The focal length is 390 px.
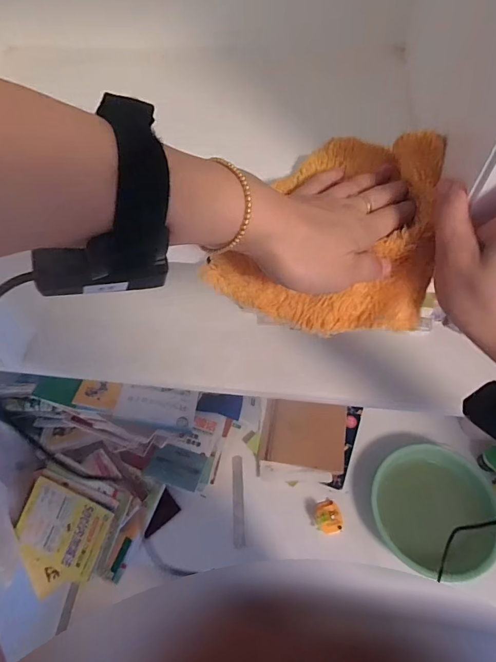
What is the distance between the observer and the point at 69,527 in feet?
3.036

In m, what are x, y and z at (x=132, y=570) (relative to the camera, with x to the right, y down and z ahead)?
(-0.274, 0.566, 0.925)

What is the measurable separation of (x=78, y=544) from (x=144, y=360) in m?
0.639

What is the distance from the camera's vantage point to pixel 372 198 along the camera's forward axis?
27.0 centimetres

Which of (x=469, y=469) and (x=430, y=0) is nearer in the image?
(x=430, y=0)

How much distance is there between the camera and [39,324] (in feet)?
1.782

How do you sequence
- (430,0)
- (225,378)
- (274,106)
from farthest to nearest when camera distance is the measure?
(225,378)
(274,106)
(430,0)

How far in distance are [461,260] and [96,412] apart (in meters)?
0.844

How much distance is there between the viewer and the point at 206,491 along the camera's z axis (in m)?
0.985

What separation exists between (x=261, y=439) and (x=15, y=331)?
0.691 meters

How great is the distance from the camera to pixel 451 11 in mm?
336

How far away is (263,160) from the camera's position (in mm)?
485

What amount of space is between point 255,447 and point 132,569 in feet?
1.332

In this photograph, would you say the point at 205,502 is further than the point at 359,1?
Yes

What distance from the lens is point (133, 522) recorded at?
0.973m

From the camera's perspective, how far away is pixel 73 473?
3.207ft

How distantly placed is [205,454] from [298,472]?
25.4cm

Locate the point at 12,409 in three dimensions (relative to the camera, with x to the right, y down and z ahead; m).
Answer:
(-0.596, 0.199, 0.987)

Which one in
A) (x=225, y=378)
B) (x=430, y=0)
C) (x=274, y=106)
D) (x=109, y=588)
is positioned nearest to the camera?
(x=430, y=0)

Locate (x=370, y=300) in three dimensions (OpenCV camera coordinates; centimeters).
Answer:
(8.6, -2.1, 27.5)

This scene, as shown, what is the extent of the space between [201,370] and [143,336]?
0.097 m

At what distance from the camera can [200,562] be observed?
94.6 cm
